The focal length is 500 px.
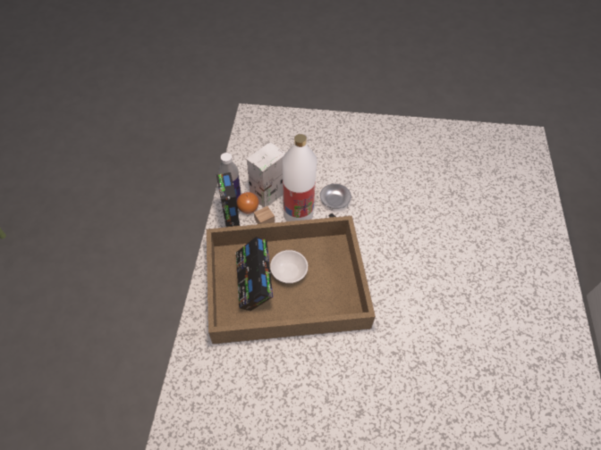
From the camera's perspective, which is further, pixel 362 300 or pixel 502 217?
pixel 502 217

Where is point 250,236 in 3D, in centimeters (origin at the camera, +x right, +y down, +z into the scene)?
(-13.8, 3.1, 136.6)

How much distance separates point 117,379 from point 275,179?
992 mm

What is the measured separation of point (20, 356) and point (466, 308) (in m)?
1.601

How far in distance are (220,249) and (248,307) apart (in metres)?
0.210

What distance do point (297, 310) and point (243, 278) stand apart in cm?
16.1

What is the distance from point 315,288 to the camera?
131.8 centimetres

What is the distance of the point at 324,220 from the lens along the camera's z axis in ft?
4.455

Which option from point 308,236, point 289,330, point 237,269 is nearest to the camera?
point 289,330

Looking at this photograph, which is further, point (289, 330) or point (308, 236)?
point (308, 236)

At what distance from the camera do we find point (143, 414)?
171.3 centimetres

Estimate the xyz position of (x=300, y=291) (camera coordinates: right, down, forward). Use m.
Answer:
(-0.002, 0.176, 1.313)

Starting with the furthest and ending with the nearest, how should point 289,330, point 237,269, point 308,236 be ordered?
point 308,236 → point 237,269 → point 289,330

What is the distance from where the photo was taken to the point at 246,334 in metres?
1.198

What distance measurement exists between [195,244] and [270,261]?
845 millimetres

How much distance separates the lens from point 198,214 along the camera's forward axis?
7.257 ft

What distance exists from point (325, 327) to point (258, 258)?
24.0 centimetres

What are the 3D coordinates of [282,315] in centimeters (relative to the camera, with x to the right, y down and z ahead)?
(-4.8, 23.3, 127.2)

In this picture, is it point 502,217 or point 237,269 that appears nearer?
point 237,269

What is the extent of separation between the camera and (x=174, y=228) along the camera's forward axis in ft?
7.112

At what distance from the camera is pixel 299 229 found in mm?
1370

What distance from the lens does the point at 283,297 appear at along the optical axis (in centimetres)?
130.1

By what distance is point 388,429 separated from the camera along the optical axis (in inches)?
44.31
